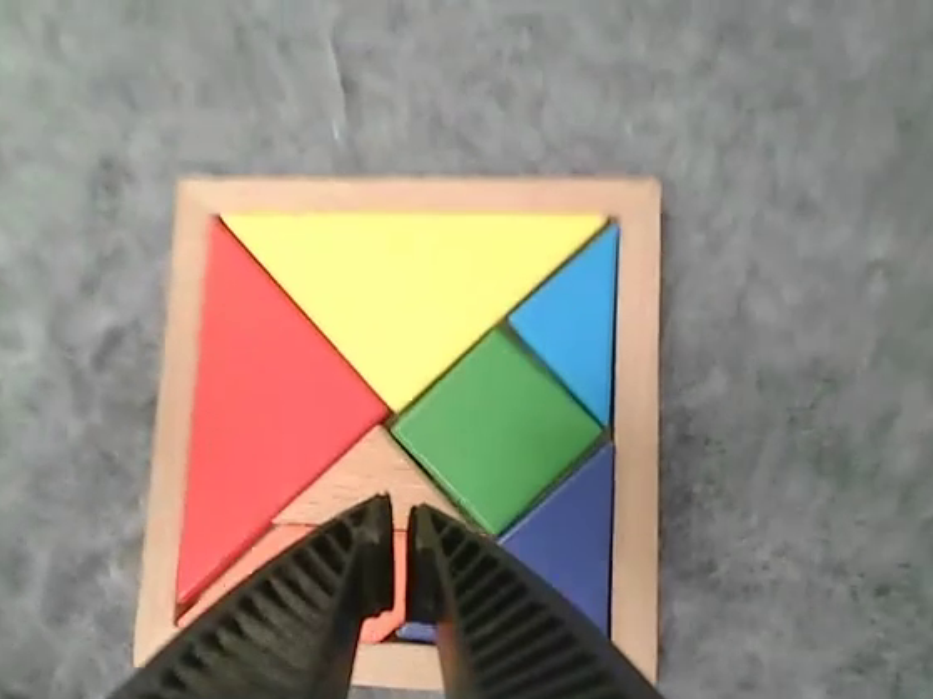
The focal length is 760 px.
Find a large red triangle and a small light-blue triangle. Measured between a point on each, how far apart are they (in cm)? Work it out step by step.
Large red triangle: at (266, 419), depth ≈ 19.3 cm
Small light-blue triangle: at (573, 326), depth ≈ 18.4 cm
Gap across the image ≈ 8.0 cm
Depth gap = 19.3 - 18.4 = 0.9 cm
Distance = sqrt(gap across the image^2 + depth gap^2) = sqrt(8.0^2 + 0.9^2) = 8.1 cm
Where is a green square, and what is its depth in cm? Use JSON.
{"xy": [494, 429], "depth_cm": 18.2}
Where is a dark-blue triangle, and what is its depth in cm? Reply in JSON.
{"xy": [573, 533], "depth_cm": 17.9}
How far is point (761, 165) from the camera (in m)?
0.183
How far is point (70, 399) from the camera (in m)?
0.209
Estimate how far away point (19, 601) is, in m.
0.205
